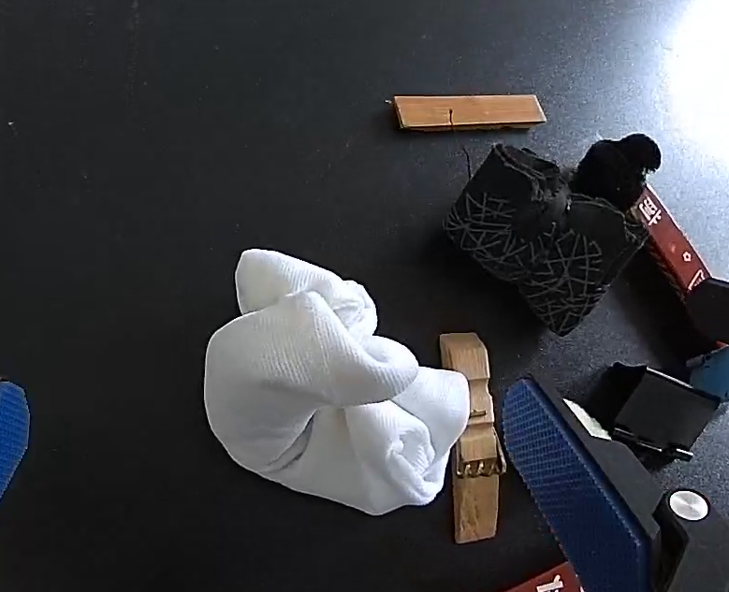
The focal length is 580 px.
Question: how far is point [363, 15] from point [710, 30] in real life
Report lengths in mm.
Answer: about 239 mm

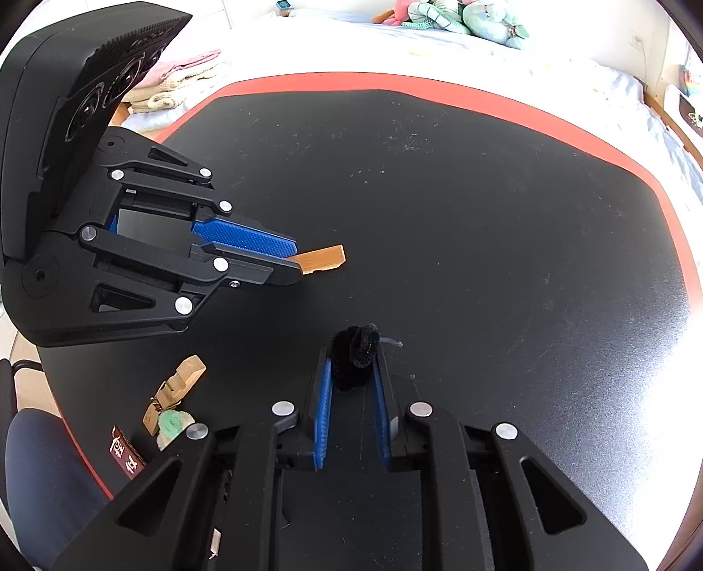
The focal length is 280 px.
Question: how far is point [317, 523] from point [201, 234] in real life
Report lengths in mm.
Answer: about 147 mm

